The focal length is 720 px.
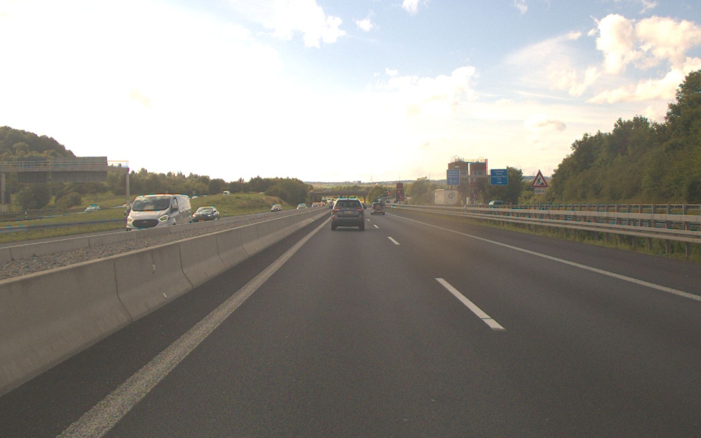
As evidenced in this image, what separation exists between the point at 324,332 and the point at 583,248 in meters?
17.3

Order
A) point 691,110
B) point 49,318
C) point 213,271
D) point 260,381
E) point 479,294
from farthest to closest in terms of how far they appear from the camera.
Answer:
point 691,110
point 213,271
point 479,294
point 49,318
point 260,381

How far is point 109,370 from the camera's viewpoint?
21.7 ft

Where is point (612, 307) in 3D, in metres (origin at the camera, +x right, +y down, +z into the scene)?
(3.87, 1.25, 10.60)

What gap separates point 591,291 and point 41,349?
9.17 meters

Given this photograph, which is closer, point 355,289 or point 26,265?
point 26,265

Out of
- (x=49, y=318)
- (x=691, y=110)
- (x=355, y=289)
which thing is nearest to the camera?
(x=49, y=318)

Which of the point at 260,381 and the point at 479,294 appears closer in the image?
the point at 260,381

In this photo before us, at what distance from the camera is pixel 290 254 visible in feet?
68.9

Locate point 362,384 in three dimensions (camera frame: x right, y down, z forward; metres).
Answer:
(0.10, 1.34, 6.16)

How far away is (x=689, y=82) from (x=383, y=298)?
73.8 meters

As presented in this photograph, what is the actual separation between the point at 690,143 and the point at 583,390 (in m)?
71.0

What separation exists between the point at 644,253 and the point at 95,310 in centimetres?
1785

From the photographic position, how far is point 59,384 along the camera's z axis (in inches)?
237

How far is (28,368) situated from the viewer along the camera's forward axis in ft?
20.1

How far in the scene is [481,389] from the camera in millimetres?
5998

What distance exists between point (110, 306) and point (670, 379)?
20.0 ft

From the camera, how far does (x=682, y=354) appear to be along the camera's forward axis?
731 centimetres

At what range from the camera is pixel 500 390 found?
235 inches

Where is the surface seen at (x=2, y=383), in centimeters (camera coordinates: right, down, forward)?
(-268, 121, 562)

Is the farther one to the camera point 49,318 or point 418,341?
point 418,341

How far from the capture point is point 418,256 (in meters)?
20.4

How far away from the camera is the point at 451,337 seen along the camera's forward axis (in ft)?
27.0
